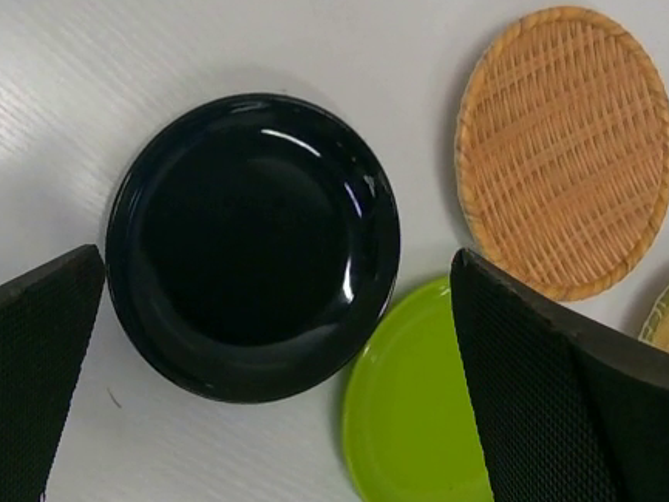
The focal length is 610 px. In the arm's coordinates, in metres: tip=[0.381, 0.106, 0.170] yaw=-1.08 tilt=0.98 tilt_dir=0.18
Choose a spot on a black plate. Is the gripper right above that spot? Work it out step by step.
Black plate: pixel (251, 200)
Where the gripper would land: (157, 232)
Offset right in the picture ≈ 0.046 m
Offset up in the picture ≈ 0.016 m
Picture right, in the arm's axes = (cos(yaw), sin(yaw)) = (cos(-1.08), sin(-1.08)) = (0.471, -0.882)
Picture up, in the arm's axes = (-sin(yaw), cos(yaw)) = (0.882, 0.471)
Move = offset right * picture right + offset up * picture up = 0.046 * (0.471, -0.882) + 0.016 * (0.882, 0.471) = (0.036, -0.033) m
Target = tip + move = (0.381, 0.106) + (0.036, -0.033) = (0.417, 0.073) m
Length of the move = sqrt(0.036^2 + (-0.033)^2) = 0.049 m
Lined up (within 0.02 m)? 0.049 >= 0.02, so no
